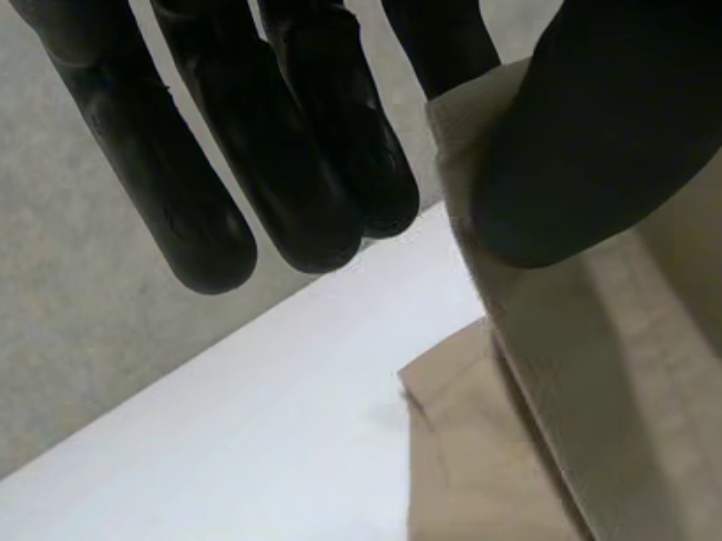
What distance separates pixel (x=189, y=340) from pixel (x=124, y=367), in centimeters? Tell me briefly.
The 3D distance between pixel (x=189, y=340) and pixel (x=124, y=367) comes to 7.7cm.
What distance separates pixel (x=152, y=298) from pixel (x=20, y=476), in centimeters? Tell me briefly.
The 3D distance between pixel (x=152, y=298) and pixel (x=20, y=476) comes to 23.2cm.
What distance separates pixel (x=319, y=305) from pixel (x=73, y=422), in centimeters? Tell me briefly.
The 3D distance between pixel (x=319, y=305) and pixel (x=73, y=422) comes to 30.4cm.
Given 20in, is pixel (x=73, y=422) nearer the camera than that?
No.
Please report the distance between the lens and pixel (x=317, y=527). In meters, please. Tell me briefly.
Seen from the camera, pixel (x=317, y=527) lies at a depth of 0.514m.
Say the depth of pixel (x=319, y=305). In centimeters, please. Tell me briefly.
Pixel (x=319, y=305) is at a depth of 79.3cm.
